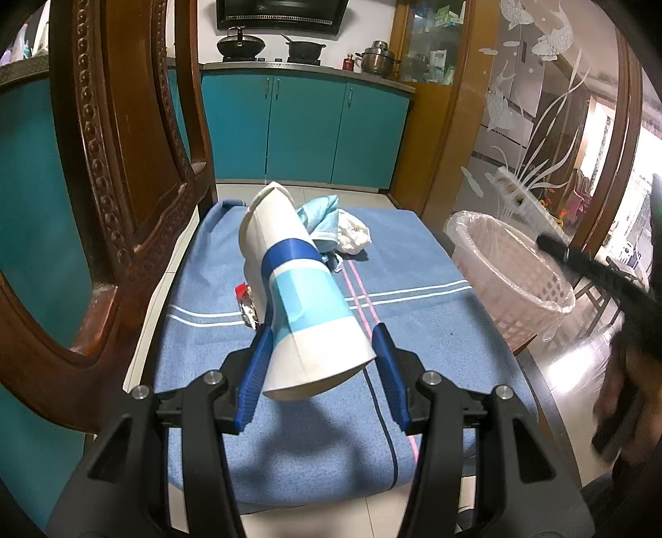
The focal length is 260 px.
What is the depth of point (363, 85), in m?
1.201
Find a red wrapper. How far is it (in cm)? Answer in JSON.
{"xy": [244, 298], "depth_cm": 25.8}
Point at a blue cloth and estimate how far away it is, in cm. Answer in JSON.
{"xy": [414, 257], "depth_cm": 37.7}
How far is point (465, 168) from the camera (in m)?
0.942
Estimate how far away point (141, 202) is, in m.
0.177
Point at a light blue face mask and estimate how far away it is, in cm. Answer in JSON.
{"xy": [321, 219], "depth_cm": 29.8}
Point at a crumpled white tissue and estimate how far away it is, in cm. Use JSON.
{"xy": [352, 236], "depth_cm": 33.6}
